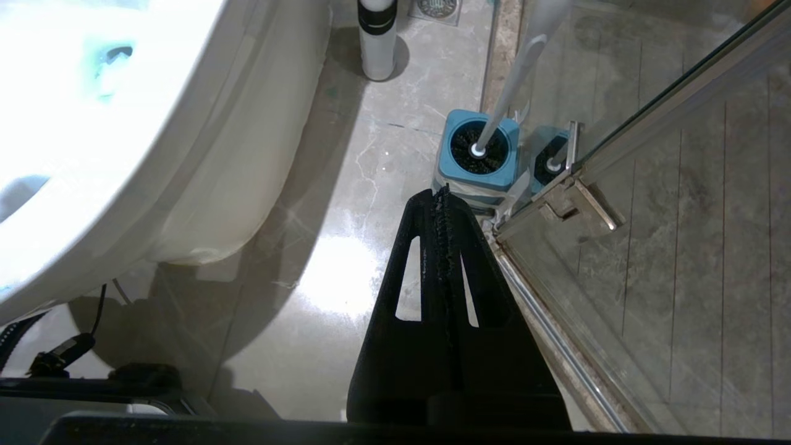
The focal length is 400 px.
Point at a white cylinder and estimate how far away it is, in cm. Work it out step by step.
Location: (372, 23)
Endpoints: (360, 40), (395, 40)
Size in the image = 395 - 360 = 35 px
Real size ≈ 5.7 cm
Depth = focal length × real size / size in the image = 400 × 5.7 / 35 = 65.1 cm
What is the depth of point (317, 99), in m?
0.729
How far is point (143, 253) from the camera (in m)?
0.357
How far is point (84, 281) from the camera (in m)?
0.303
